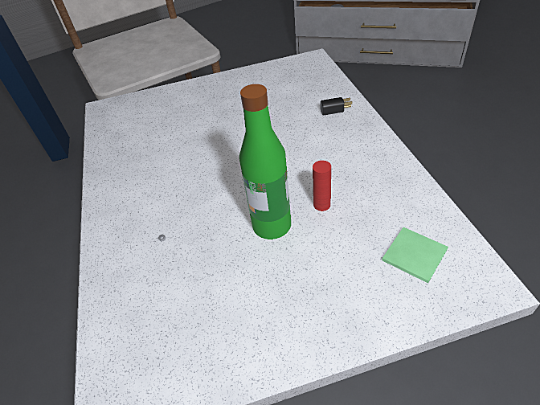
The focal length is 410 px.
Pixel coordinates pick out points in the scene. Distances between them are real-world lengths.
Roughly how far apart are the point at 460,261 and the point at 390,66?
179.0 centimetres

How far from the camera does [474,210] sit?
1431mm

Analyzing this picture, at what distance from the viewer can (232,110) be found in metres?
0.85

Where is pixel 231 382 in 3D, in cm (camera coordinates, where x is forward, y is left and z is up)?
(47.5, 4.5, -20.7)

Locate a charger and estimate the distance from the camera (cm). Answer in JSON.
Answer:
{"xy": [334, 105], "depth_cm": 79.1}

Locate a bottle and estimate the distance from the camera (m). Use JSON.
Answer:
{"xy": [263, 167], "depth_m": 0.511}

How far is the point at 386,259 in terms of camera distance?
56.2 cm

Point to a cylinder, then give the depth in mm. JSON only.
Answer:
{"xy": [321, 185], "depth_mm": 600}

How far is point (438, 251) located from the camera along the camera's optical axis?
1.849ft

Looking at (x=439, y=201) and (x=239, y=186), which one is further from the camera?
(x=239, y=186)

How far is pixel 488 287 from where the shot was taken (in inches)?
20.75

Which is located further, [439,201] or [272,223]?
[439,201]

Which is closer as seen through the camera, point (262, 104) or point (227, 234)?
point (262, 104)

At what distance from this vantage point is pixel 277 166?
1.698 ft

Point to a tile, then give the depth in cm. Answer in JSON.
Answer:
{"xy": [415, 254], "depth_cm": 56.4}

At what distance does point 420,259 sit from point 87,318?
0.45 m

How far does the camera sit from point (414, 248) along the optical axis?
57.1 centimetres

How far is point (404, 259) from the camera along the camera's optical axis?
56.0 cm

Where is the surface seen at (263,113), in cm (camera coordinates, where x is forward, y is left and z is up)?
(47.3, 0.8, 10.1)

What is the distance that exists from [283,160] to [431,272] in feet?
0.80

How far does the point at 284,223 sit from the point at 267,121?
0.17 metres
